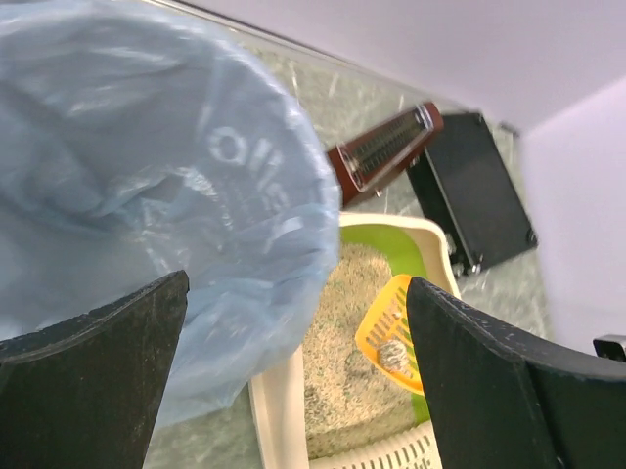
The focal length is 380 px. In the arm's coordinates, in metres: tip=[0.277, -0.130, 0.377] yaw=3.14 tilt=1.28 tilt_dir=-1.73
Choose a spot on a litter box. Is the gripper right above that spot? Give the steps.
Litter box: at (414, 244)
Spot straight below the gripper: (227, 316)
Gap right in the picture ≈ 0.299 m
Gap up in the picture ≈ 0.146 m
Picture right, in the arm's axes = (cos(yaw), sin(yaw)) = (cos(3.14), sin(3.14)) = (-1.000, 0.002)
Picture up, in the arm's axes = (-sin(yaw), cos(yaw)) = (-0.002, -1.000)
Move = gap right * picture right + gap up * picture up = 0.299 * (-1.000, 0.002) + 0.146 * (-0.002, -1.000) = (-0.299, -0.145) m
Goal = tip + move = (0.277, -0.130) + (-0.299, -0.145) = (-0.022, -0.275) m
Length of the move = sqrt((-0.299)^2 + (-0.145)^2) = 0.332 m
Lined up (within 0.02 m)? 0.332 >= 0.02, so no
